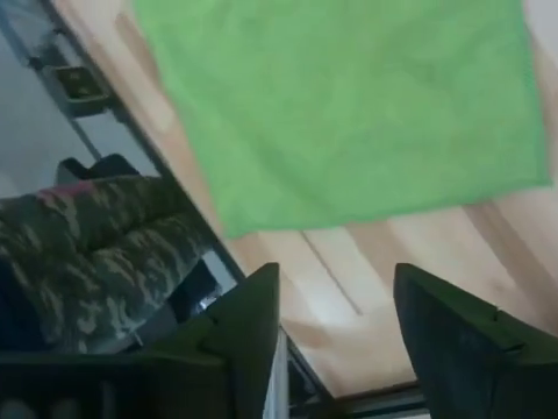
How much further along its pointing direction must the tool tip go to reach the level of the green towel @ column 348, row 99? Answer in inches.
Roughly 7.3 inches.
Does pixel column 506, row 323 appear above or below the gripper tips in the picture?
Below.
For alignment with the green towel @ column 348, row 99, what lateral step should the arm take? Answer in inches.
Right 0.9 inches.
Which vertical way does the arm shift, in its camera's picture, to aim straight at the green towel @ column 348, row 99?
Up.
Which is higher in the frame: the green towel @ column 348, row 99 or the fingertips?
The green towel @ column 348, row 99.
